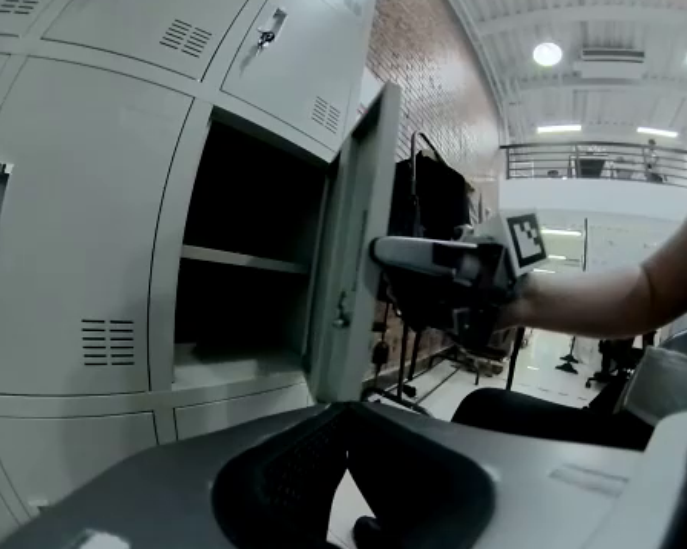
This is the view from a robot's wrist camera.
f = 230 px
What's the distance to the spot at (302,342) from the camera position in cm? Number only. 45.1
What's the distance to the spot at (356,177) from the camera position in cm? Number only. 24.8
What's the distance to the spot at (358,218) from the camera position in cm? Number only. 23.0
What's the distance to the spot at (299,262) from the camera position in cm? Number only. 47.8
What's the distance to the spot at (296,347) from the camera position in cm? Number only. 47.8
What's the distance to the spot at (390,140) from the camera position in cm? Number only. 19.1
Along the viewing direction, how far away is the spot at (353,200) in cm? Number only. 24.8
